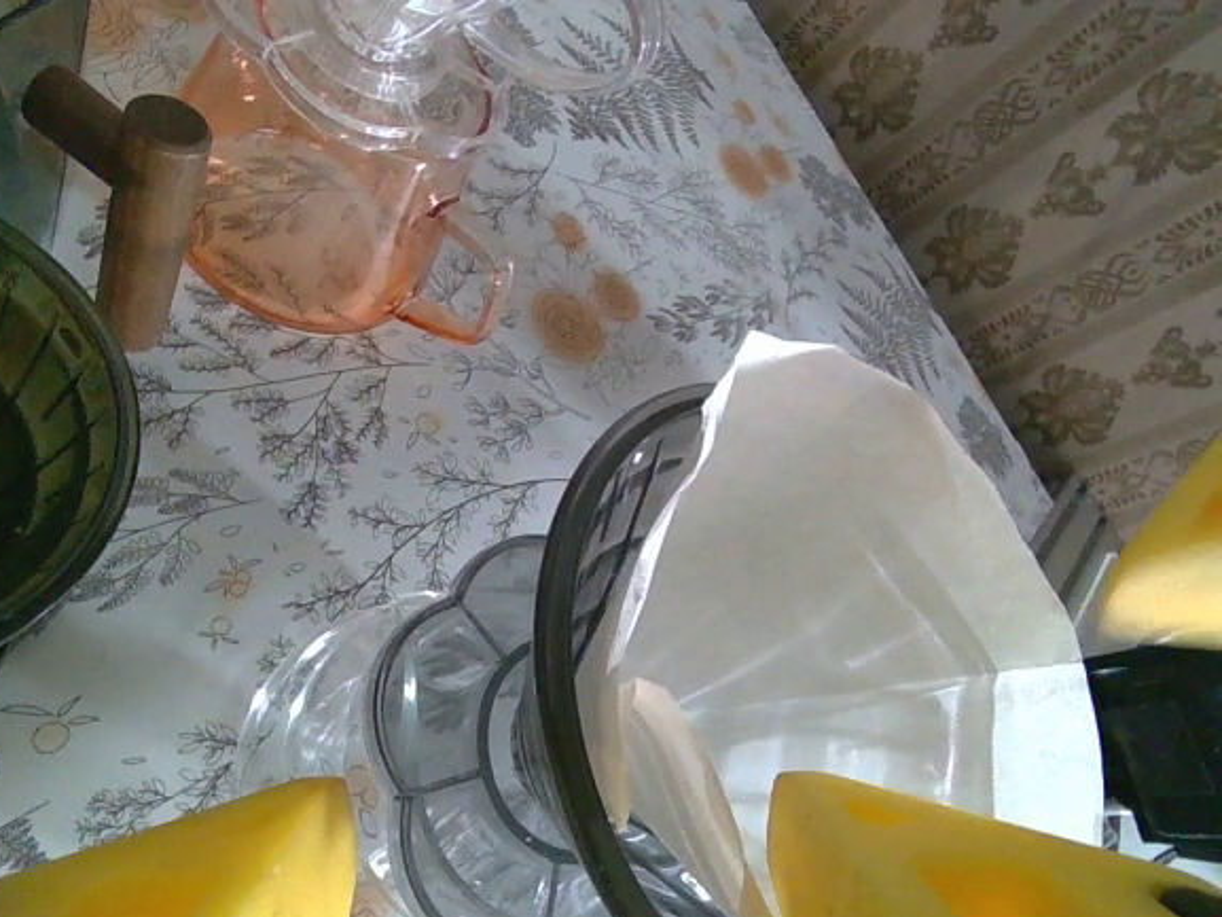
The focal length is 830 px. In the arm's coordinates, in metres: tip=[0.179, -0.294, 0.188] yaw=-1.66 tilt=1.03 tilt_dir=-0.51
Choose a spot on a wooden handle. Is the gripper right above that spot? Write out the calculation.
Wooden handle: pixel (151, 149)
Going straight down, the gripper lands at: (544, 815)
Error right in the picture ≈ -0.059 m
Error up in the picture ≈ 0.148 m
Picture right, in the arm's axes = (cos(yaw), sin(yaw)) = (cos(-1.66), sin(-1.66)) = (-0.089, -0.996)
Picture up, in the arm's axes = (-sin(yaw), cos(yaw)) = (0.996, -0.089)
Move = error right · picture right + error up · picture up = -0.059 · (-0.089, -0.996) + 0.148 · (0.996, -0.089) = (0.153, 0.046) m
Goal = tip + move = (0.179, -0.294) + (0.153, 0.046) = (0.332, -0.248) m
Distance to move = √(0.153² + 0.046²) = 0.160 m
Lined up (within 0.02 m)? 0.160 ≥ 0.02, so no
